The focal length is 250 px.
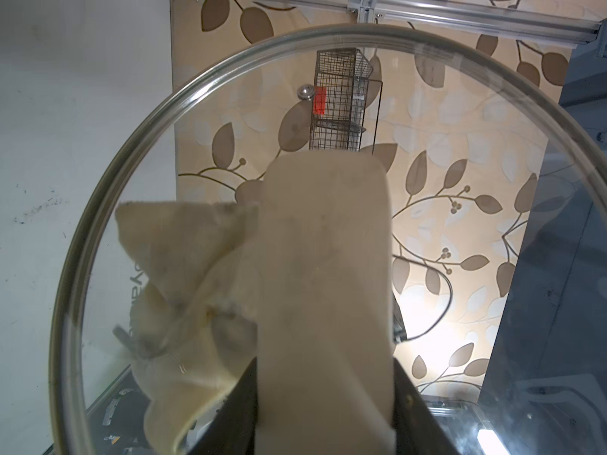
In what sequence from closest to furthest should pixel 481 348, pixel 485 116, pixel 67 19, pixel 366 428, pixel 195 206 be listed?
pixel 366 428 < pixel 195 206 < pixel 67 19 < pixel 485 116 < pixel 481 348

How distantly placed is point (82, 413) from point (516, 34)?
2.978 feet

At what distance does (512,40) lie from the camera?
575mm

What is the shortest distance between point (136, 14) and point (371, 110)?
1.581 feet

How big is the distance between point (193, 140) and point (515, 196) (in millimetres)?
871

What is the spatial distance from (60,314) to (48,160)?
0.305m

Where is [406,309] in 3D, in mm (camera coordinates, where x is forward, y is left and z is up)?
(733, -310, -230)

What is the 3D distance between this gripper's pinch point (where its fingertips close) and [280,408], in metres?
0.027

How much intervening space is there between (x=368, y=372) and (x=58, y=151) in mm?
446

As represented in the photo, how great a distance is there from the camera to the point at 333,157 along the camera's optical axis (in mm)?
80

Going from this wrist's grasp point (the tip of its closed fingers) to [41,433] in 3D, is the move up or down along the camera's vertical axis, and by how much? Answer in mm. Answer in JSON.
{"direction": "down", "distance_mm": 201}

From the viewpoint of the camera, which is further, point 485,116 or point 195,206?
point 485,116

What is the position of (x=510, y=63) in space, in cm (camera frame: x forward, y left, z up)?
(58.7, -51.7, 38.4)

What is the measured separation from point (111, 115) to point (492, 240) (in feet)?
2.936

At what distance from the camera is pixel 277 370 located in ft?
0.242

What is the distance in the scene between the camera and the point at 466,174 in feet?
2.102

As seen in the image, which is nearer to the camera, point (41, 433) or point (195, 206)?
point (195, 206)

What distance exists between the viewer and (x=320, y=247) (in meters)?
0.076

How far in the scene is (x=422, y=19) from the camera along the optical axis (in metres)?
0.557

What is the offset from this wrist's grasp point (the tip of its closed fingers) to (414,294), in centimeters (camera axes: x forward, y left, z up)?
(62.6, -31.9, -13.4)

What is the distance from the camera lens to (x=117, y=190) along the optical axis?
14.2 centimetres

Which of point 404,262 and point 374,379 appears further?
point 404,262

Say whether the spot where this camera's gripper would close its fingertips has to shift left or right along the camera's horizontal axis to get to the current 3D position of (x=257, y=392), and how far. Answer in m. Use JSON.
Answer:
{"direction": "left", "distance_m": 0.022}

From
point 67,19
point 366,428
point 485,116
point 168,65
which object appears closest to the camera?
point 366,428

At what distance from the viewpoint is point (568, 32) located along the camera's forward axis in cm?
53.3

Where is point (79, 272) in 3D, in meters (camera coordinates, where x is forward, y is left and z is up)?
(0.135, 0.109, -0.021)

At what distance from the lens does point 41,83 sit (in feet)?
1.057
